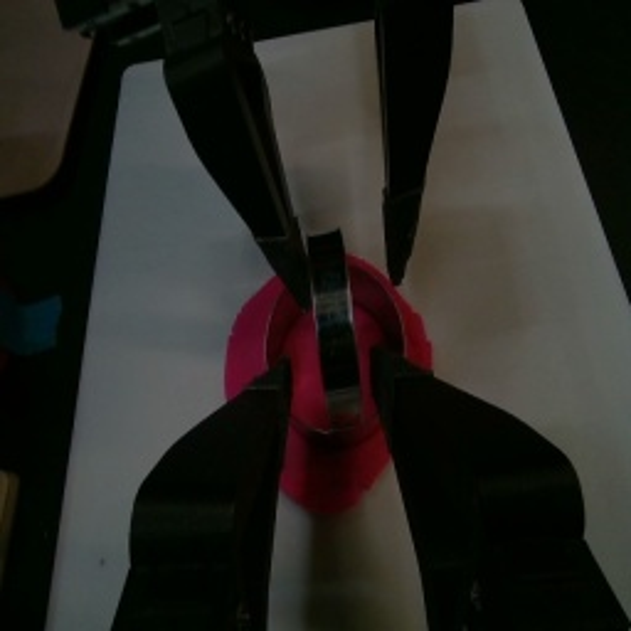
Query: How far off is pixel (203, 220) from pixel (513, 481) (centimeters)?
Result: 18.4
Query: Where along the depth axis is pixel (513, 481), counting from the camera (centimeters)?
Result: 7.1
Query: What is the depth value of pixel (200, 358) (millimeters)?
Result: 189
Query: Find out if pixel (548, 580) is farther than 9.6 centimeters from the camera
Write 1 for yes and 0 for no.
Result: 0
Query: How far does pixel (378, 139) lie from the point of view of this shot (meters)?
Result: 0.219
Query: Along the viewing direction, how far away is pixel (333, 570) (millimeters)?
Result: 156
